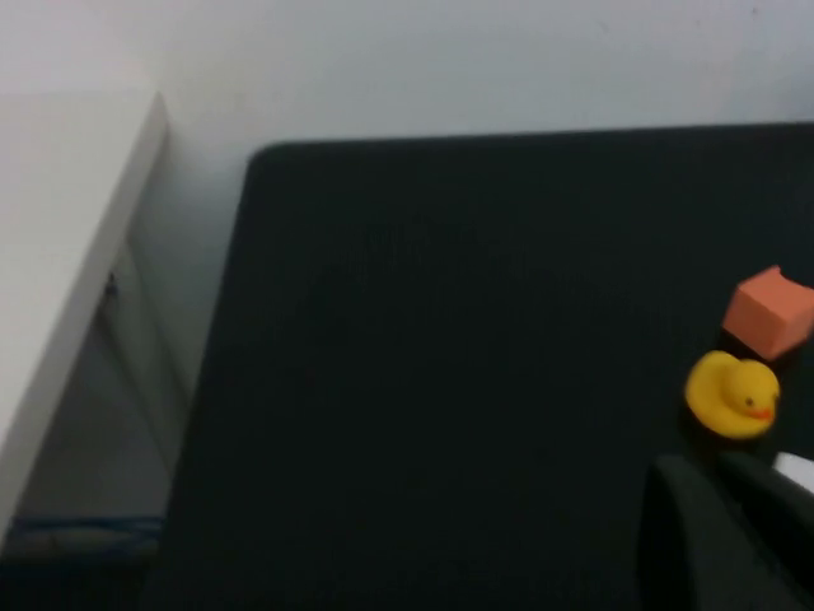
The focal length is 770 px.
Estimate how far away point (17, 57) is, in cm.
67.2
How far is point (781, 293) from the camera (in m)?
0.509
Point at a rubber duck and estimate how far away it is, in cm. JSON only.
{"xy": [730, 393], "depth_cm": 45.5}
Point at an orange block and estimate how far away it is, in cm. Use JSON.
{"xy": [770, 315], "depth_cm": 49.8}
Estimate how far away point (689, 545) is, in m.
0.089
